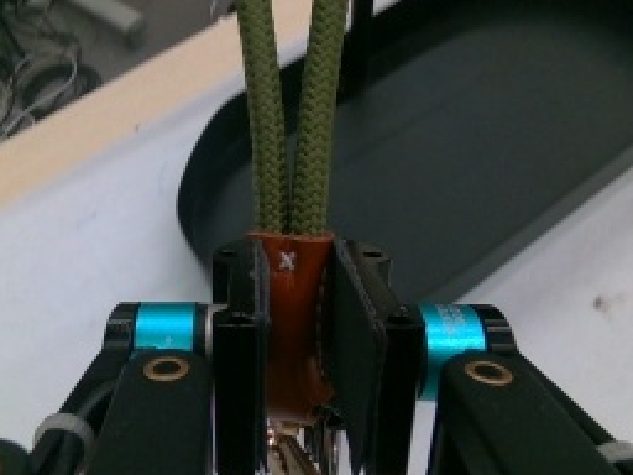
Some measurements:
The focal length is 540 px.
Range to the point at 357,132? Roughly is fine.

31cm.

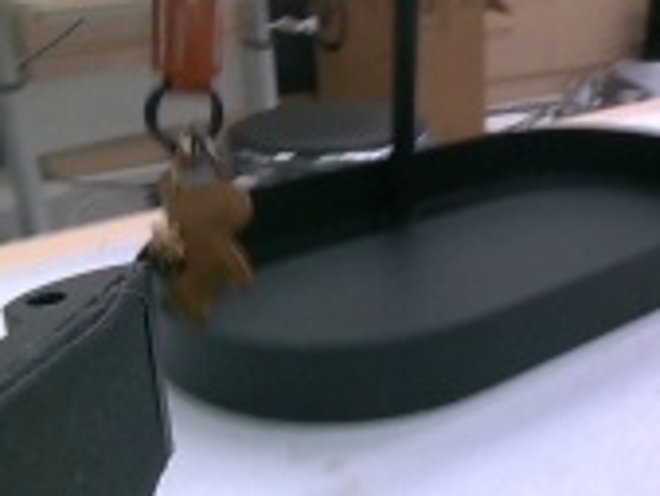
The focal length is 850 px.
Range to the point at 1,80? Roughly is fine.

175cm.

